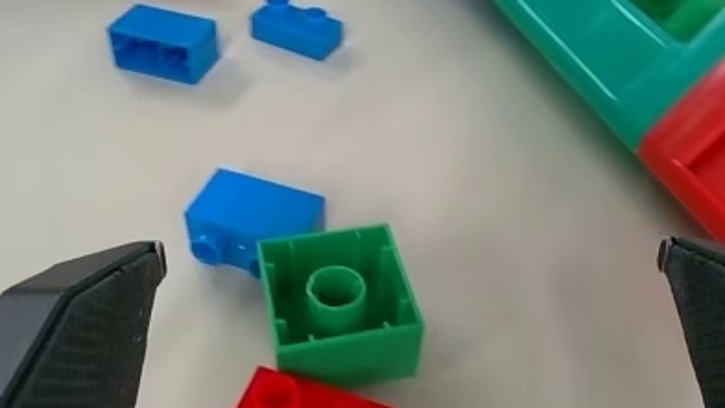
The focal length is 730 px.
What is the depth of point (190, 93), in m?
0.247
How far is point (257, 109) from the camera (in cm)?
24.2
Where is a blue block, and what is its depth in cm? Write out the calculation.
Location: (161, 43)
Opposite edges: (110, 32), (218, 55)
Size in pixels = √((218 - 110)² + (55 - 32)²) = 110 px
Actual size ≈ 3.6 cm
Distance = focal length · actual size / size in pixels = 730 · 3.6 / 110 = 23.9 cm
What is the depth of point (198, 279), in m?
0.189
